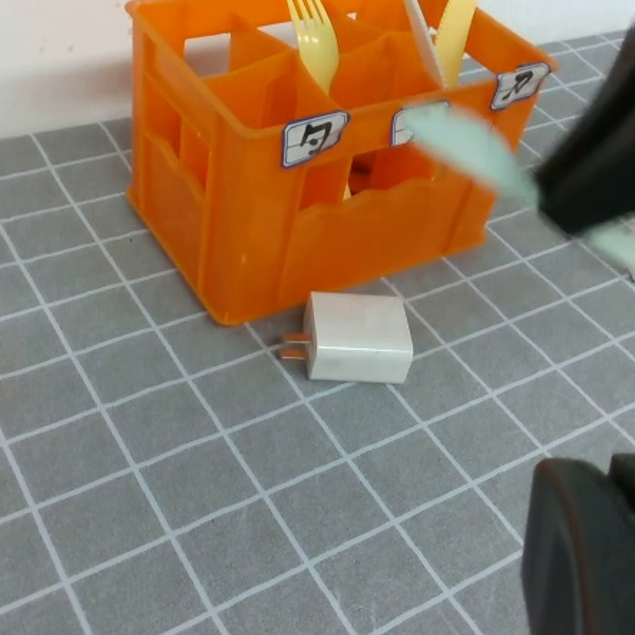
Question: how wide the white plug-in charger block at pixel (359,339) is? Report lengths in mm. A rough figure will do. Leave out the unit.
Answer: 70

Question: So how far away from us is the pale yellow plastic knife at pixel (465,2) in this picture? Report lengths in mm. A rough figure will do. Leave out the unit.
Answer: 491

Question: Say the depth of the white plug-in charger block at pixel (359,339). Report lengths in mm. A rough figure will do. Leave out the unit.
Answer: 465

